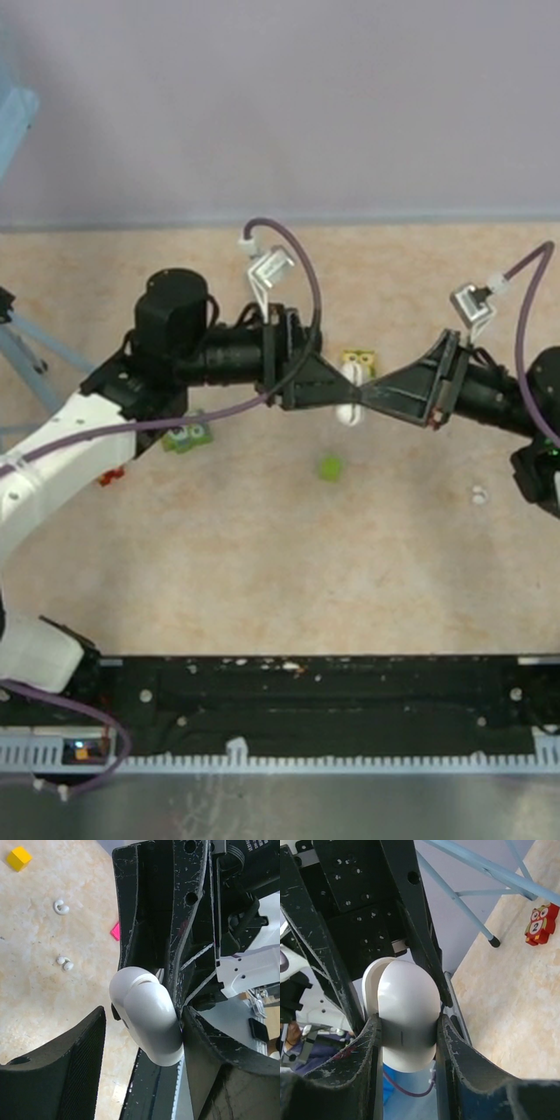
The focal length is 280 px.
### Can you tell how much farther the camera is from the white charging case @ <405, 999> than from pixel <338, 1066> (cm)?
About 4.4cm further away.

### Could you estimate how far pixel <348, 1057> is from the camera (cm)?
It's about 8.7cm away.

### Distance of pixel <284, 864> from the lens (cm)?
Around 15.8cm.

